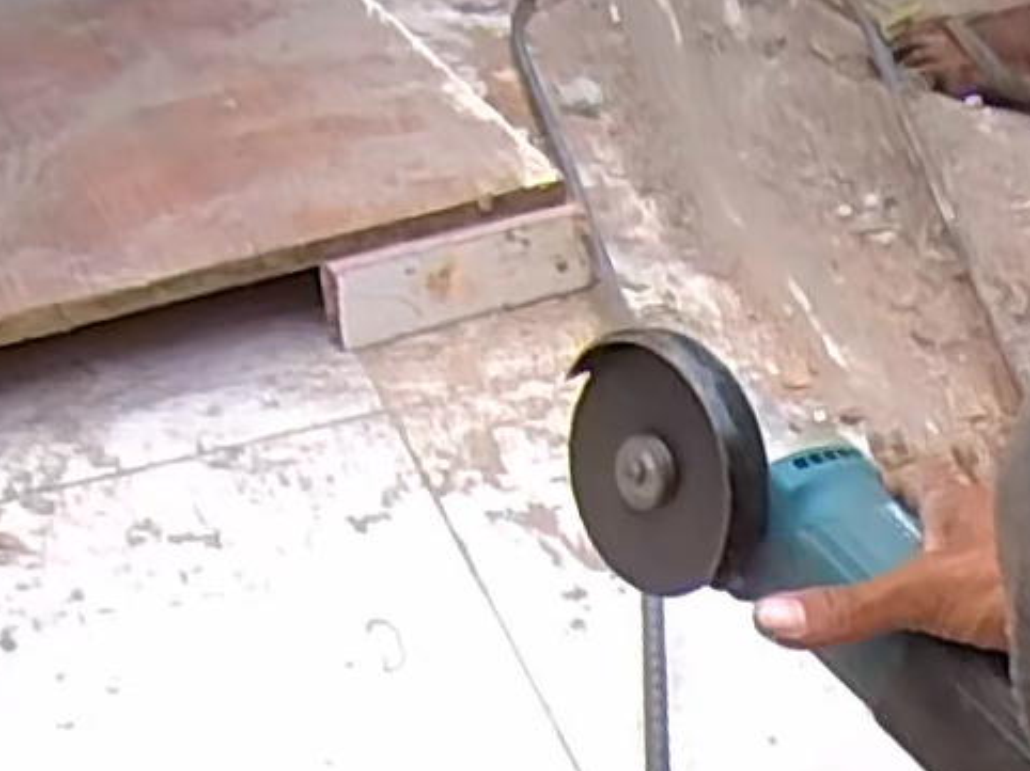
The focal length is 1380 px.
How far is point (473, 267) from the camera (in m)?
0.941
